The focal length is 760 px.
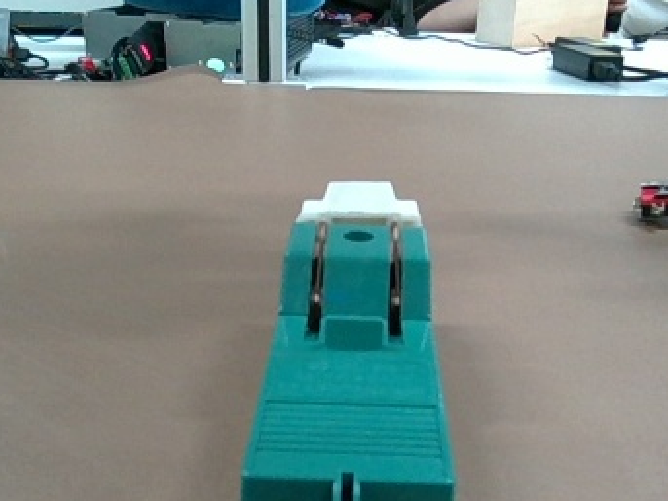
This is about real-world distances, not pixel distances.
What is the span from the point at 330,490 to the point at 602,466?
8.9cm

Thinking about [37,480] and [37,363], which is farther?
[37,363]

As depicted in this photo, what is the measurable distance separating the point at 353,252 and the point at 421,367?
0.040 meters

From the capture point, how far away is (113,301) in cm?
28.8

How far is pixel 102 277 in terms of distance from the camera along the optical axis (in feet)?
1.010

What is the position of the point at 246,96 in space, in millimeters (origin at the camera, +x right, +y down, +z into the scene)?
(-77, -136, 686)

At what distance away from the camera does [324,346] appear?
194 millimetres

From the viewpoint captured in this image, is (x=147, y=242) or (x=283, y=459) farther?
(x=147, y=242)

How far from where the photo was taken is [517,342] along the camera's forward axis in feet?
0.864

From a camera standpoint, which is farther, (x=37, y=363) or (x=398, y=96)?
(x=398, y=96)

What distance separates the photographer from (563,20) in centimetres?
131.7

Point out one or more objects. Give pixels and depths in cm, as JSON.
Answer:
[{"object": "switch", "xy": [351, 418], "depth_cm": 16.4}]

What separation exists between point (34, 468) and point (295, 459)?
0.271ft

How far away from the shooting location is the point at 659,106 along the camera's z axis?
2.297 ft

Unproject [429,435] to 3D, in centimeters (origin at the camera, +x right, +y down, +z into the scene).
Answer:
(2.1, 4.0, 15.9)

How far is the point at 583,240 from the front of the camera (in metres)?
0.363

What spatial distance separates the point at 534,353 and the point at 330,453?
12.4 centimetres

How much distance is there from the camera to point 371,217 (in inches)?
9.37
